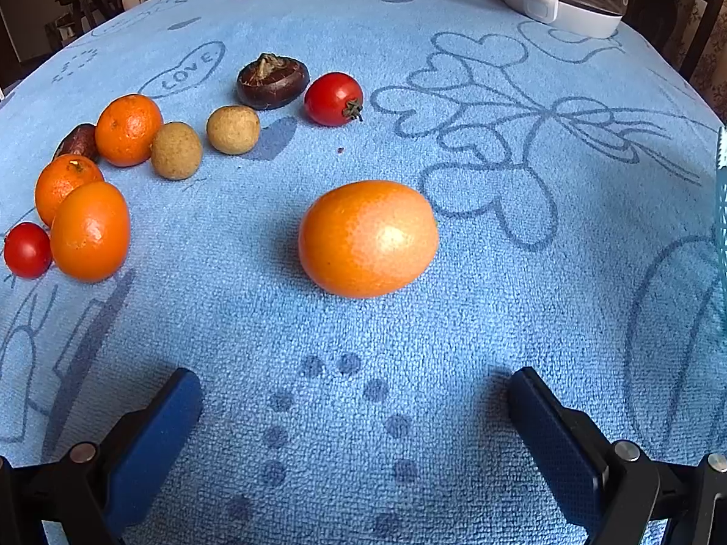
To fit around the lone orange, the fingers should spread 43 millimeters.
